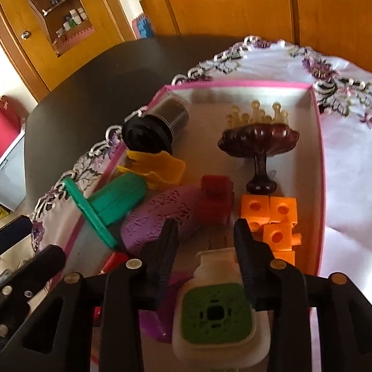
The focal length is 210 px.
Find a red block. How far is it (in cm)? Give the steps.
Position in the image: (215, 200)
Edge pixels: (210, 225), (220, 175)
Apparent size = √((220 - 210)² + (225 - 175)²) = 51 px
Actual size ≈ 3.7 cm
Distance from the camera = focal length · actual size / apparent size = 210 · 3.7 / 51 = 15.2 cm
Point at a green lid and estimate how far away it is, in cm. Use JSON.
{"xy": [217, 312], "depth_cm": 8.6}
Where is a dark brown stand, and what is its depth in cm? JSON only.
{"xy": [260, 149], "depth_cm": 14.8}
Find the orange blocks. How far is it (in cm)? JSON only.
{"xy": [270, 220], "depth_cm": 13.3}
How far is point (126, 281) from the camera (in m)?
0.066
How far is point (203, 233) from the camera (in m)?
0.158
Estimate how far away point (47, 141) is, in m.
0.357
